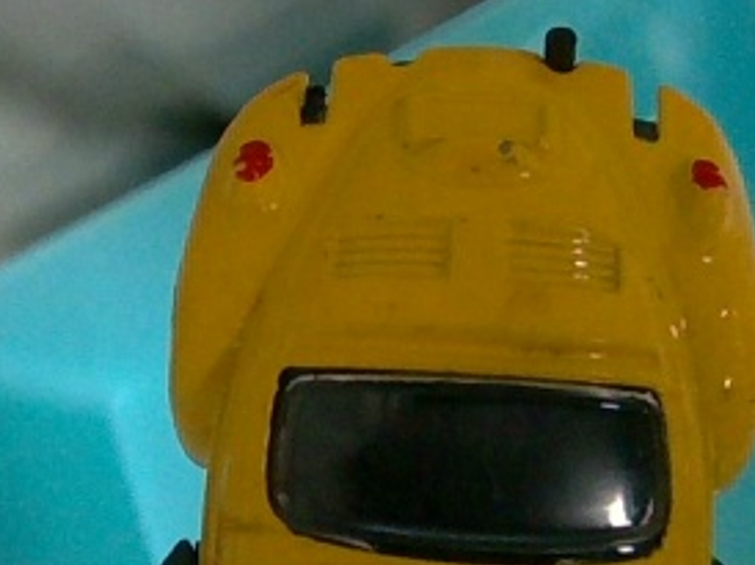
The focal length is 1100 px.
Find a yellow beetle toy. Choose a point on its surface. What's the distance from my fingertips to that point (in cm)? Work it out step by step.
Where the fingertips would meet: pixel (412, 551), depth: about 10.2 cm
Yellow beetle toy: pixel (461, 472), depth: about 7.4 cm
Ahead = object depth - fingertip depth = 7.4 - 10.2 = -2.8 cm
Right of the fingertips: about 0.1 cm
Down from the fingertips: about -1.1 cm
Straight-line distance = sqrt(ahead^2 + right^2 + down^2) = sqrt((-2.8)^2 + 0.1^2 + (-1.1)^2) = 3.0 cm
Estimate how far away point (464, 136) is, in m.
0.08
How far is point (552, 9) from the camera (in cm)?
24.2
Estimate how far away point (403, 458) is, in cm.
7.4
